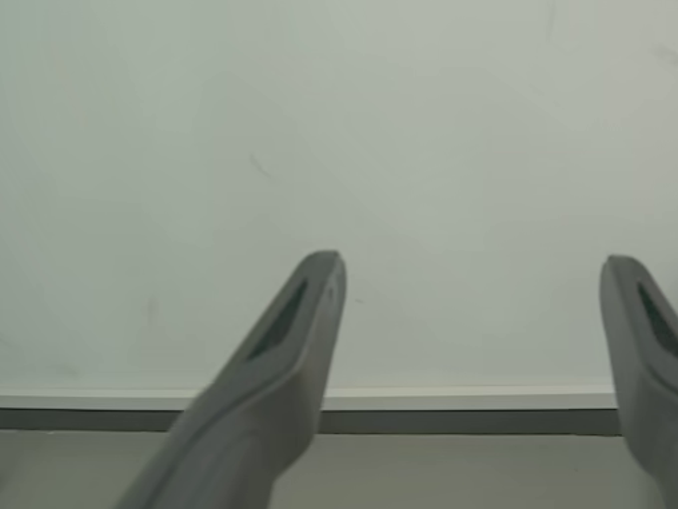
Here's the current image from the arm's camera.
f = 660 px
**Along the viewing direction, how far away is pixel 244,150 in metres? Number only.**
0.72

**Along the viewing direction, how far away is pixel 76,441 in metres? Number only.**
1.02

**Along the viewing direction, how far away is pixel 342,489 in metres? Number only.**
0.80

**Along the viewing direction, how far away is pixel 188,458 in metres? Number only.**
0.08

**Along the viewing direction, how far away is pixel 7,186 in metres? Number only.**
0.86

